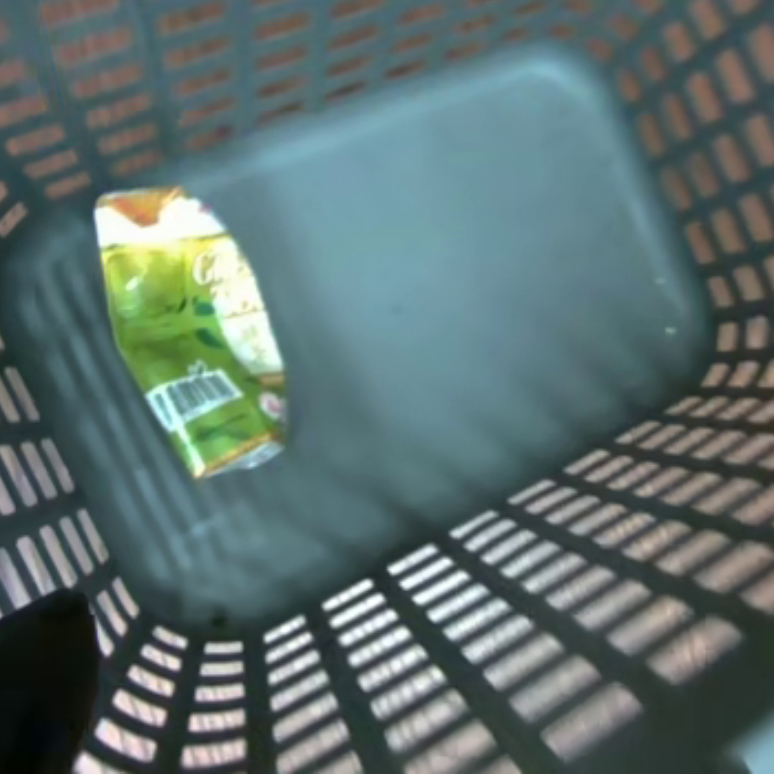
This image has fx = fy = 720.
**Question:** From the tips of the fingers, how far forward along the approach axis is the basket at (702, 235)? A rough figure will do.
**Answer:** That'd be 34 centimeters.

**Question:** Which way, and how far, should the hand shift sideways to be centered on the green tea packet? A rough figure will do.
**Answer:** Best guess: 13 centimeters left.

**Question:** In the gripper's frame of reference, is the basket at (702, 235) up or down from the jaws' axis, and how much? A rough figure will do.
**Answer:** Move 4 centimeters down.

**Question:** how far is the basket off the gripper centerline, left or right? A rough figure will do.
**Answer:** Approximately 14 centimeters right.

